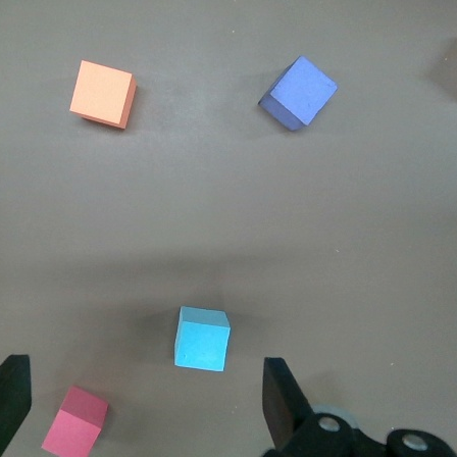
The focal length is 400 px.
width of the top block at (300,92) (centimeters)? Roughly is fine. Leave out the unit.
7

